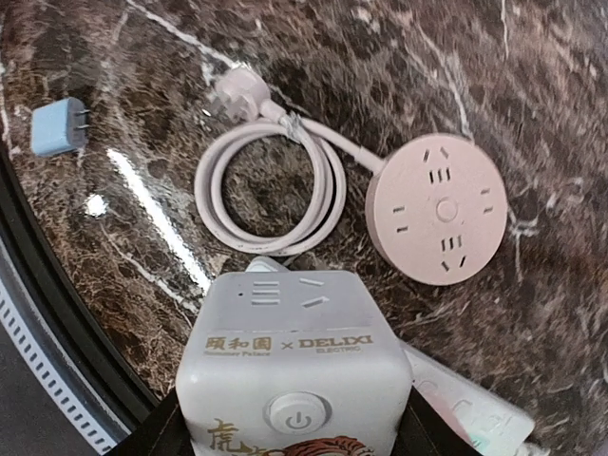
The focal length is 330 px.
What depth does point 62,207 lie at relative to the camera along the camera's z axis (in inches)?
9.17

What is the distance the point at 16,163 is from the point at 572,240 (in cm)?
53.0

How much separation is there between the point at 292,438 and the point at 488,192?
200mm

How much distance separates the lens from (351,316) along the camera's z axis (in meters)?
0.082

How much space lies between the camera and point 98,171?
0.230 meters

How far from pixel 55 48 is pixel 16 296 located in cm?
24.7

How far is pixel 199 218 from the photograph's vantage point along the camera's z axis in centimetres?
23.1

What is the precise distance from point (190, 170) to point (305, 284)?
0.162 meters

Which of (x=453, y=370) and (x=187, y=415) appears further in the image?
(x=453, y=370)

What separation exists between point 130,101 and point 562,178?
377 mm

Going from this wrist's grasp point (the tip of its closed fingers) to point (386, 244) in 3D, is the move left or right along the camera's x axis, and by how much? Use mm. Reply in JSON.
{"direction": "right", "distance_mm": 57}

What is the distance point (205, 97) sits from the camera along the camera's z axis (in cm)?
22.5

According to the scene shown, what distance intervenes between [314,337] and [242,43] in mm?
229

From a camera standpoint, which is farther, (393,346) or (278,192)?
(278,192)

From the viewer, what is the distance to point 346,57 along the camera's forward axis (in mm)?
220

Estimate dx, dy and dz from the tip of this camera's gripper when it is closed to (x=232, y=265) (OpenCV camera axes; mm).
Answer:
(-46, -25, 139)

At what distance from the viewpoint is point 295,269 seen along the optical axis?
232mm

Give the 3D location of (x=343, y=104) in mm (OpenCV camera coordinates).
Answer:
(35, -90, 223)

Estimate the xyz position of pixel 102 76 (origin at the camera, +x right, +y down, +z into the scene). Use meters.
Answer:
(-0.166, -0.131, 0.225)

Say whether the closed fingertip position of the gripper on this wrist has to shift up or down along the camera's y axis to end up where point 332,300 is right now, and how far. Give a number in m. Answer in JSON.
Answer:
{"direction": "up", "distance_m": 0.031}

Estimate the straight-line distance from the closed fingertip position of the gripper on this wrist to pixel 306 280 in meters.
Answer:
0.037

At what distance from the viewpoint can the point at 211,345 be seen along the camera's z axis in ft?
0.226

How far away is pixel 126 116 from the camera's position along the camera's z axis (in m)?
0.227

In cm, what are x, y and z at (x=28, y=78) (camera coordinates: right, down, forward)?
(-26.8, -15.1, 22.6)
